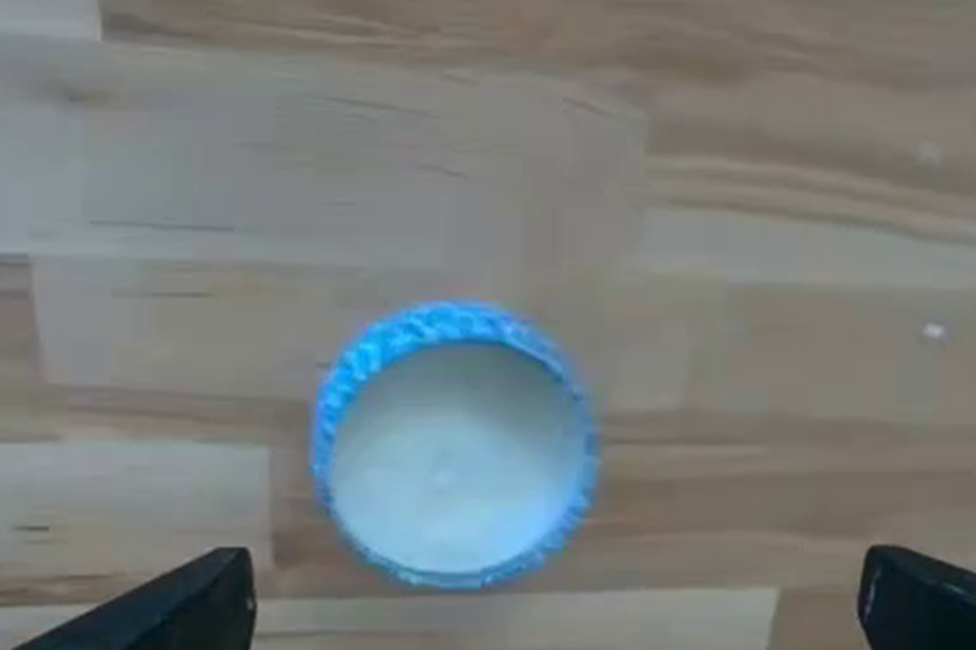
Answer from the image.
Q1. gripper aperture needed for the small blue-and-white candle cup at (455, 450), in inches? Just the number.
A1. 2.5

